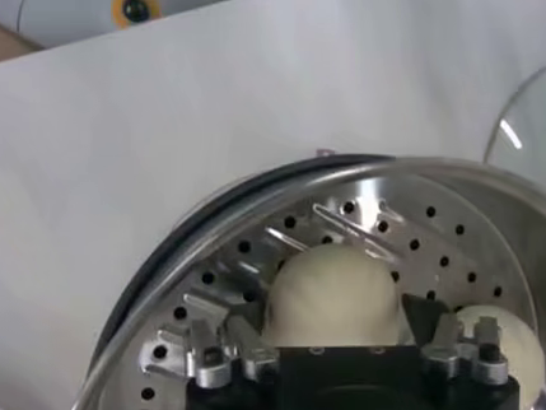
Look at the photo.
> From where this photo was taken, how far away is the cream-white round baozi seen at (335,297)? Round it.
22 centimetres.
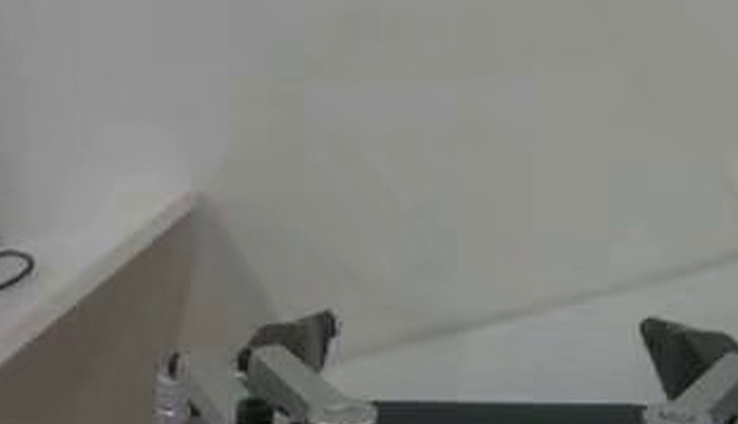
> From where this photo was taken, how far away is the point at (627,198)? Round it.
69 centimetres.
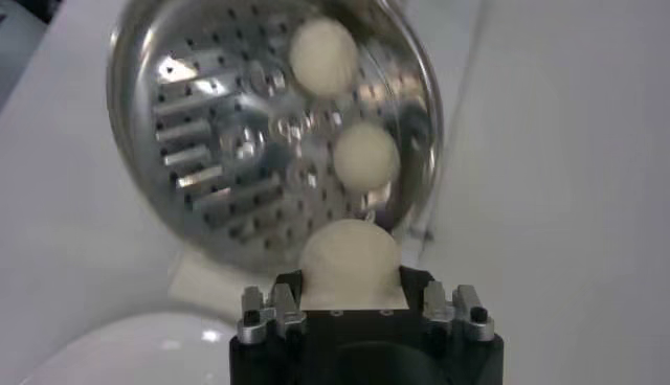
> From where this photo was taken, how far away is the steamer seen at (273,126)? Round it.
36 centimetres.
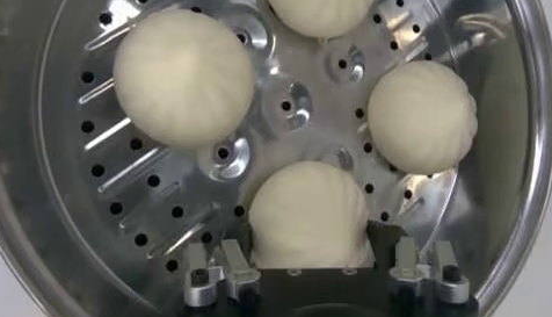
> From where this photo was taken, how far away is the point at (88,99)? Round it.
22 centimetres.
